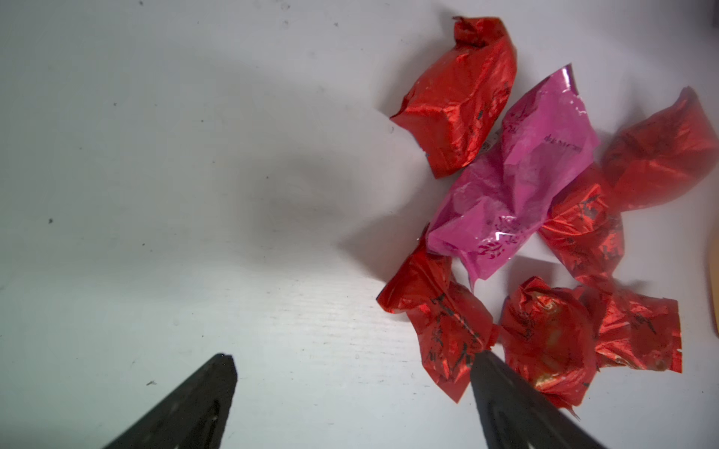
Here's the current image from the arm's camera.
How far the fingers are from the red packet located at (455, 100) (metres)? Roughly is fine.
0.13 metres
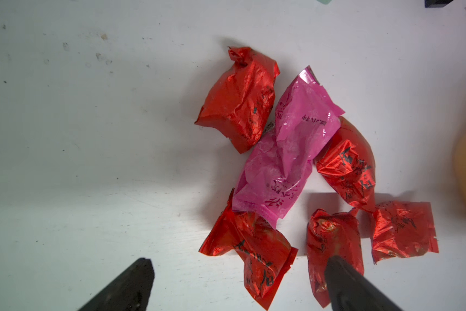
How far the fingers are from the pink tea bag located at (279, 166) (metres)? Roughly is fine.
0.08 metres
